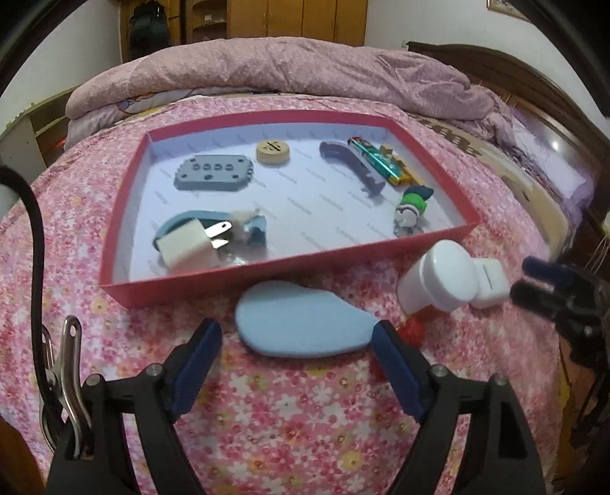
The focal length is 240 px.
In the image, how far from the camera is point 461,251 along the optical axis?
0.12 metres

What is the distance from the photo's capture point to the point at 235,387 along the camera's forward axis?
0.11m

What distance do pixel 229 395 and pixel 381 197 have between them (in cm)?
18.9

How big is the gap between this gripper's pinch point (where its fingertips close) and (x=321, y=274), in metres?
0.03

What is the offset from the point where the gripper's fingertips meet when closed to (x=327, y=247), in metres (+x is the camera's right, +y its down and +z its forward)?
(0.022, -0.043, 0.026)

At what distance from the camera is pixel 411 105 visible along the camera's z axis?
0.53 m

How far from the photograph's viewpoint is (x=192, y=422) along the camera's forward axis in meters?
0.09

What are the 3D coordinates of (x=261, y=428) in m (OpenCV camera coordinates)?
(-0.017, 0.085, 0.096)

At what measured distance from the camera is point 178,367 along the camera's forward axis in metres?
0.07

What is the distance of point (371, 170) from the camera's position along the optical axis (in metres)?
0.18

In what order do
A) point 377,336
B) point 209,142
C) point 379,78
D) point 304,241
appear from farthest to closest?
point 379,78 > point 209,142 > point 304,241 > point 377,336

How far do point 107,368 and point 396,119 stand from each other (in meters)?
0.56

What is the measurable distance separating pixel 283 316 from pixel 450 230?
0.13m

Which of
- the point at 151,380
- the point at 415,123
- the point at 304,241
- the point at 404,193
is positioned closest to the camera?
the point at 151,380

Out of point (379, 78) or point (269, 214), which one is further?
point (379, 78)

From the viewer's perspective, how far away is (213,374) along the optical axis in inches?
4.26

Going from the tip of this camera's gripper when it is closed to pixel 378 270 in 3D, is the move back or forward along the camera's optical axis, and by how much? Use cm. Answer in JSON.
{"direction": "forward", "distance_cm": 2.2}

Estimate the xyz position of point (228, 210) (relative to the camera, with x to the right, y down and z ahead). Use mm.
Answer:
(-49, -37, 164)

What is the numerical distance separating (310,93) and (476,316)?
26.58 inches

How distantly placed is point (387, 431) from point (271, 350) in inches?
3.27

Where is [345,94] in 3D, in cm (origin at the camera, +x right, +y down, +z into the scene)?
(14.3, -47.7, 53.8)

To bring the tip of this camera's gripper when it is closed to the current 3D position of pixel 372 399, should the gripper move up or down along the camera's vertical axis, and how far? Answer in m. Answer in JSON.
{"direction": "down", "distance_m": 0.043}

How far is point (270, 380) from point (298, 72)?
73.2 cm

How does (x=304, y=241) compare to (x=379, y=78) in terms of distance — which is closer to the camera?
(x=304, y=241)

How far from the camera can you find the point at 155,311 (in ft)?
0.40

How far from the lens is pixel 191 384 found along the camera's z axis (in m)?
0.07
